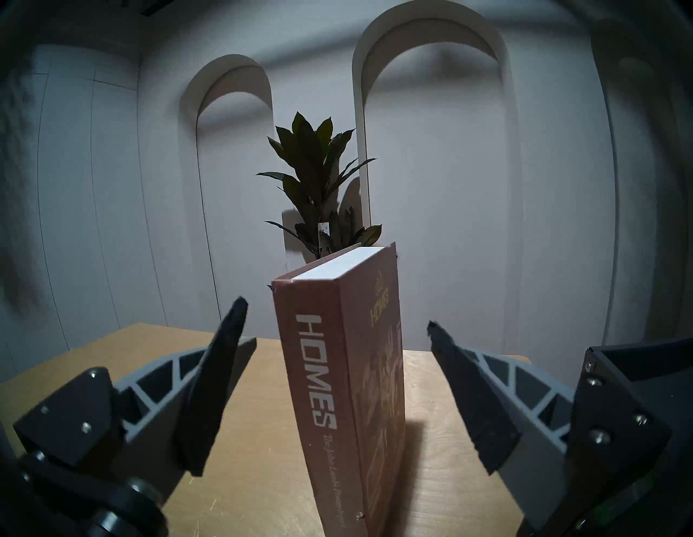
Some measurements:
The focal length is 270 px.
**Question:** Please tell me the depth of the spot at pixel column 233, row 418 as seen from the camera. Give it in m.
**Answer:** 0.40 m

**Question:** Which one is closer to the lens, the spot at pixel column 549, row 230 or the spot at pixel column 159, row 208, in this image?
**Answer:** the spot at pixel column 549, row 230

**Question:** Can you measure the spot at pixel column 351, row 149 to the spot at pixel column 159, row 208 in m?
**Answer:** 1.50 m

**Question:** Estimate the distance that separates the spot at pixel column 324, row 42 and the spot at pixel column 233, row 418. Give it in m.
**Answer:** 1.73 m

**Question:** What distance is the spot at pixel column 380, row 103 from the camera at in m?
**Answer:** 1.45 m

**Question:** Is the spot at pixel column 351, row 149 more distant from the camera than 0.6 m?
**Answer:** yes

